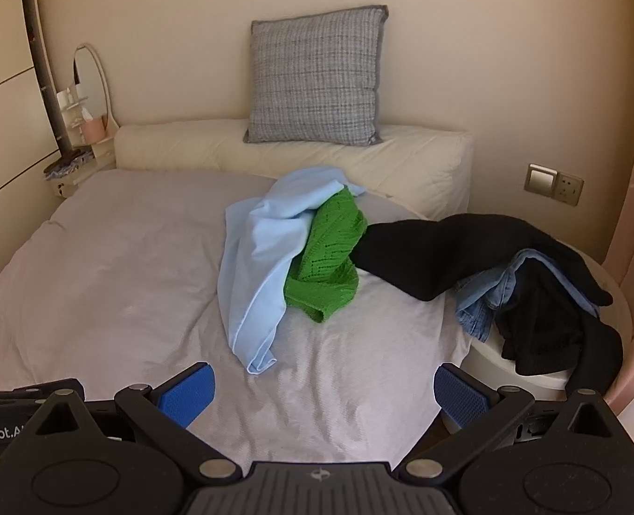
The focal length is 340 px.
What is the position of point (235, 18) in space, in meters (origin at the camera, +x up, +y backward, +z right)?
(0.797, -0.936, -0.266)

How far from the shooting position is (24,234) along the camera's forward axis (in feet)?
5.356

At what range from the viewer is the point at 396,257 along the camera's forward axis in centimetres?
67.6

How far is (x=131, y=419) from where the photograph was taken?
0.068 m

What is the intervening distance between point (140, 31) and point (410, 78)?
3.796 feet

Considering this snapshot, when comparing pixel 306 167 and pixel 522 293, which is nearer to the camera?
pixel 522 293

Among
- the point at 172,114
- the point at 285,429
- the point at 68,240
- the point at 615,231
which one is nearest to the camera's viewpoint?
the point at 285,429

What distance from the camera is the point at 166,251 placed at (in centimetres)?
81.0

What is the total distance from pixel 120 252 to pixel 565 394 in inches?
42.35

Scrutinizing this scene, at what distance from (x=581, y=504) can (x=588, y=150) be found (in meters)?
0.993

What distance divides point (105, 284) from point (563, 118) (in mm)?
1232

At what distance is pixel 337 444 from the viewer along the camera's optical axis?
471 mm

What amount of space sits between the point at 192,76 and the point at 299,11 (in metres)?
0.523

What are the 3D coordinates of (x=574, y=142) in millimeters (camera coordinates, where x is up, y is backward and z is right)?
(321, -701, 670)

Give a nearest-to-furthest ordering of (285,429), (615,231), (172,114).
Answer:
(285,429) → (615,231) → (172,114)

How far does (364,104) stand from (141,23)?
1093 millimetres

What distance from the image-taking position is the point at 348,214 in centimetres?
64.9

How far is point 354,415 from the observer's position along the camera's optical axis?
0.505 m

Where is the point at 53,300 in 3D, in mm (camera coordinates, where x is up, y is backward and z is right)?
(-99, -748, -719)

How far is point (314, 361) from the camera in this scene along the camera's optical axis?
0.550 m

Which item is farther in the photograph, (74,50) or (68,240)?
(74,50)

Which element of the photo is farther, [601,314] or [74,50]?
[74,50]

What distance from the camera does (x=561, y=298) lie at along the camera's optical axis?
51.8 cm
